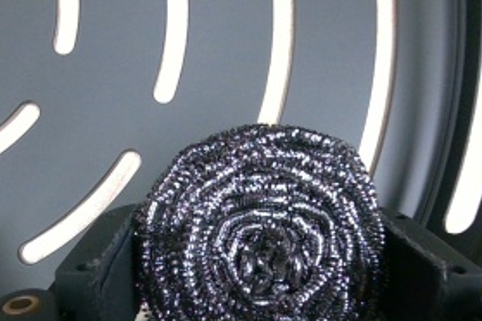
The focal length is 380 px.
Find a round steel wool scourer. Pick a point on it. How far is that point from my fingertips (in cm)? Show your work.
Where the fingertips would meet: at (249, 232), depth ≈ 11.4 cm
Round steel wool scourer: at (260, 228), depth ≈ 8.1 cm
Forward = object depth − fingertip depth = 8.1 − 11.4 = -3.3 cm
Right of the fingertips ≈ -0.1 cm
Down from the fingertips ≈ -0.3 cm
Distance = √(forward² + right² + down²) = √((-3.3)² + (-0.1)² + (-0.3)²) = 3.3 cm
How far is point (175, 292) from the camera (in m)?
0.083
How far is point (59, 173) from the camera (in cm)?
13.8
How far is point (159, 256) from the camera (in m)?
0.084
